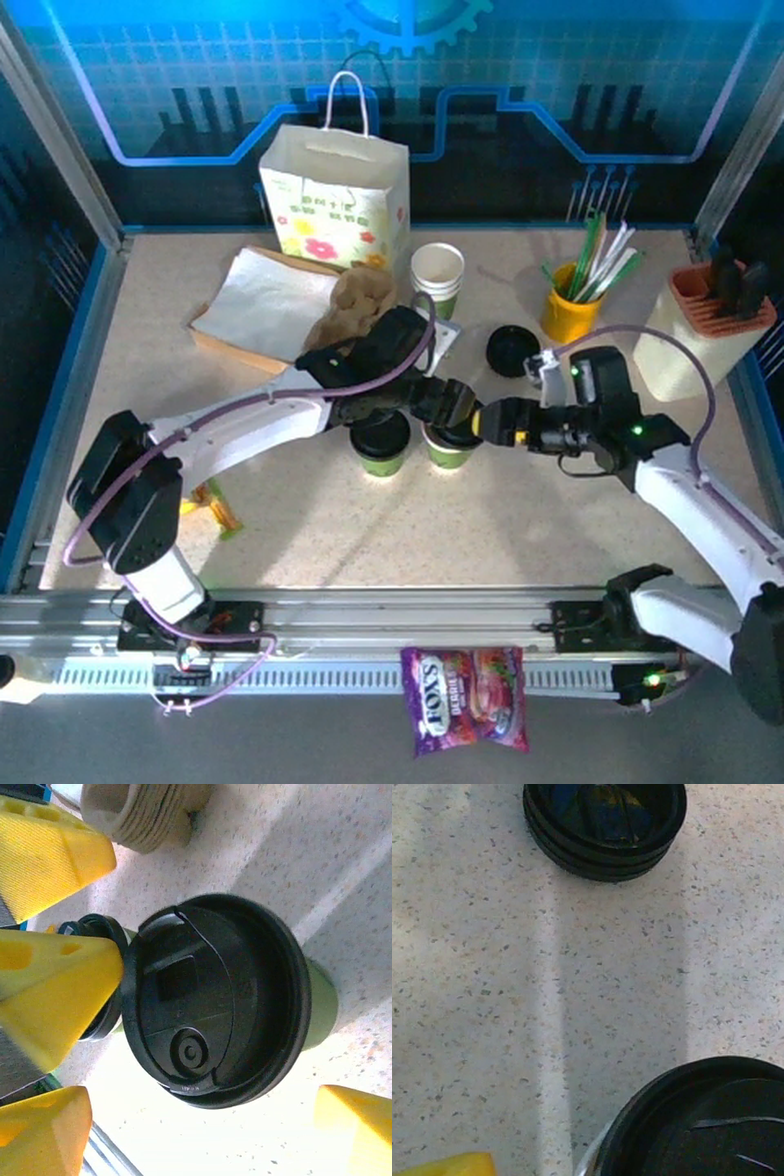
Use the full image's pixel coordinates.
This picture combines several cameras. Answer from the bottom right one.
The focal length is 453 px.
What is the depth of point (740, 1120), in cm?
12.4
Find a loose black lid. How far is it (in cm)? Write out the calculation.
Position in the image: (605, 802)
Edge pixels: (524, 808), (685, 808)
Span in the image = 685 - 524 = 161 px
True span ≈ 8.9 cm
Distance = focal length · true span / span in the image = 453 · 8.9 / 161 = 25.0 cm
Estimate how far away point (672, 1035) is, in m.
0.261
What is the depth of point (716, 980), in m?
0.277
